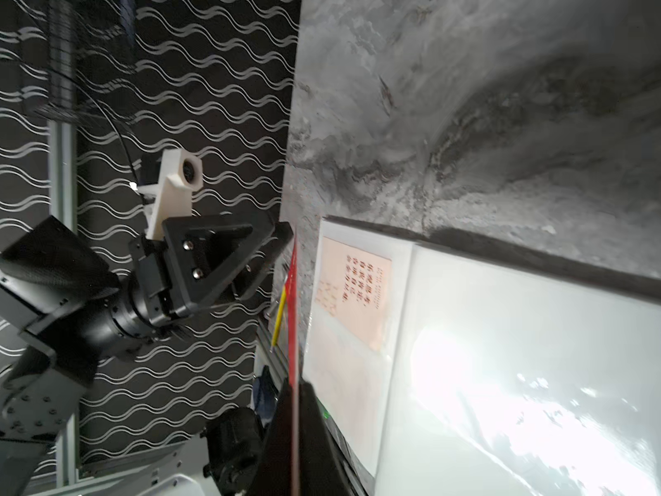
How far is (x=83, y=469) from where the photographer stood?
0.525m

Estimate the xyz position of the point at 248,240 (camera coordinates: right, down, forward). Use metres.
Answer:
(-0.060, -0.005, 0.196)

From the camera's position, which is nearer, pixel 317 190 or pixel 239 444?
pixel 239 444

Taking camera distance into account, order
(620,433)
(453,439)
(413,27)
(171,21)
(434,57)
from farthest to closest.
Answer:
(171,21), (413,27), (434,57), (453,439), (620,433)

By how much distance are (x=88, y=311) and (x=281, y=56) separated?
57.9 cm

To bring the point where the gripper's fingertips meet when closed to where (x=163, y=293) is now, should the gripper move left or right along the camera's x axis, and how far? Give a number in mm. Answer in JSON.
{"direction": "left", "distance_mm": 108}

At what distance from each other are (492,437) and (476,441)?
0.013m

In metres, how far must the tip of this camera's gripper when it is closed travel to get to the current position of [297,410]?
0.017

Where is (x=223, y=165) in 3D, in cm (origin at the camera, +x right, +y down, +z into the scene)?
(-23.0, -16.3, 56.4)

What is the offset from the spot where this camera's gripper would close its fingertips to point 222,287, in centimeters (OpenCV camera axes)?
(-6.8, -2.3, 9.6)

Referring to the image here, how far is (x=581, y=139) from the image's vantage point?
0.578 ft

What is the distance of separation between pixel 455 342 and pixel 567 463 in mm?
76

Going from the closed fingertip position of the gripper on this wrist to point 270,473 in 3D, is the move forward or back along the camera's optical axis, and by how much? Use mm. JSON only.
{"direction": "back", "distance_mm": 36}

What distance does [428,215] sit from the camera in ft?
0.864

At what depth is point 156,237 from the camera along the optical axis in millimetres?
215

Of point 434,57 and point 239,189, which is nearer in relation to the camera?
point 434,57

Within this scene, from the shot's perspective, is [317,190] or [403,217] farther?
[317,190]

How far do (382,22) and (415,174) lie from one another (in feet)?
0.596

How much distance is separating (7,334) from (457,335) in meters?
0.694

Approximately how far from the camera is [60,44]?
1.239 ft

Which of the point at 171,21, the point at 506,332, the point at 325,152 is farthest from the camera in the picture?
the point at 171,21

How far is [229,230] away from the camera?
0.651 ft

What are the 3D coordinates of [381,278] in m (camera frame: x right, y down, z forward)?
(0.050, 0.029, 0.294)

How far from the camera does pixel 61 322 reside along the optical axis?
0.209 metres

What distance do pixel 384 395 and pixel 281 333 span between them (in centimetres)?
30.9

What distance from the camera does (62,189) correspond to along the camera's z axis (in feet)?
1.358

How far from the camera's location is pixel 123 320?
0.688ft
